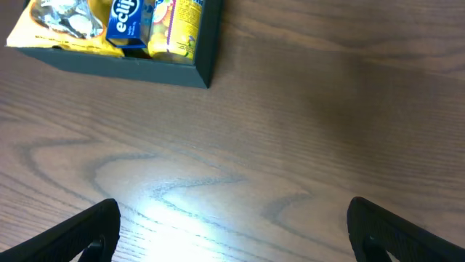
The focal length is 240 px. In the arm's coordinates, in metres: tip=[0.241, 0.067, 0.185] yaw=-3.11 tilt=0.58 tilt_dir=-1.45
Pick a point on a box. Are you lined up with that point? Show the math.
Box: pixel (149, 70)
Going straight down, the gripper lands at: (240, 183)
Offset right in the image ≈ -0.099 m
Offset up in the image ≈ 0.123 m
Image right, in the arm's axes = (cos(yaw), sin(yaw)) = (cos(-3.11), sin(-3.11)) = (-1.000, -0.032)
Image up, in the arm's axes = (-sin(yaw), cos(yaw)) = (0.032, -1.000)
Move = offset right × image right + offset up × image up = -0.099 × (-1.000, -0.032) + 0.123 × (0.032, -1.000) = (0.103, -0.120) m
Goal = tip + move = (0.241, 0.067) + (0.103, -0.120) = (0.344, -0.053) m
Distance to move = √(0.103² + (-0.120)²) = 0.158 m
Lined up (within 0.02 m)? 0.158 ≥ 0.02, so no
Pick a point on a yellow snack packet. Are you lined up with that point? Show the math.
Yellow snack packet: pixel (65, 24)
Going straight down, the gripper lands at: (240, 183)
Offset right in the image ≈ -0.178 m
Offset up in the image ≈ 0.163 m
Image right, in the arm's axes = (cos(yaw), sin(yaw)) = (cos(-3.11), sin(-3.11)) = (-1.000, -0.032)
Image up, in the arm's axes = (-sin(yaw), cos(yaw)) = (0.032, -1.000)
Move = offset right × image right + offset up × image up = -0.178 × (-1.000, -0.032) + 0.163 × (0.032, -1.000) = (0.183, -0.157) m
Goal = tip + move = (0.241, 0.067) + (0.183, -0.157) = (0.424, -0.090) m
Distance to move = √(0.183² + (-0.157)²) = 0.241 m
Lined up (within 0.02 m)? 0.241 ≥ 0.02, so no
